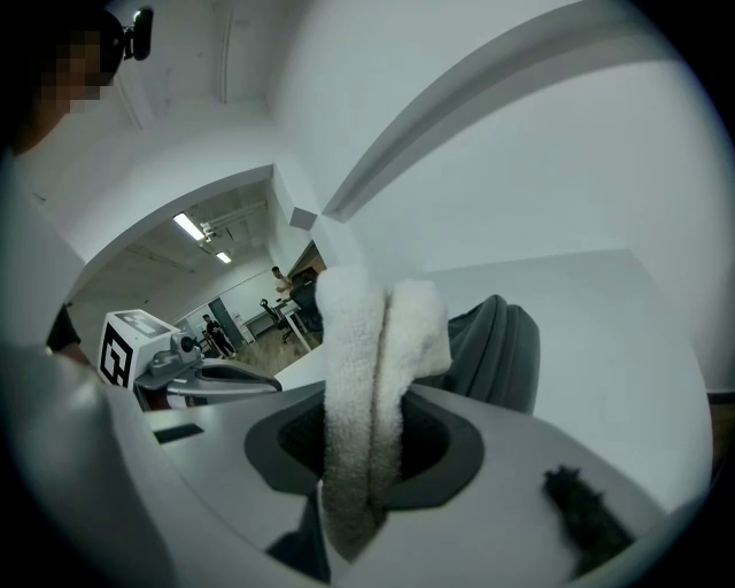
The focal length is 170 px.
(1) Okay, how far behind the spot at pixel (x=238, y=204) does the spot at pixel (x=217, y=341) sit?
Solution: 1.49 meters
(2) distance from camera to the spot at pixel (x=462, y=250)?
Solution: 0.79 meters
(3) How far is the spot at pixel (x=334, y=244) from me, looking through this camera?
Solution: 1.44 meters
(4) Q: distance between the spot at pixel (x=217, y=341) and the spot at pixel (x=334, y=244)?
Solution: 5.87 meters
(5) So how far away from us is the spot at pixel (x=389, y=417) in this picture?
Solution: 0.08 meters
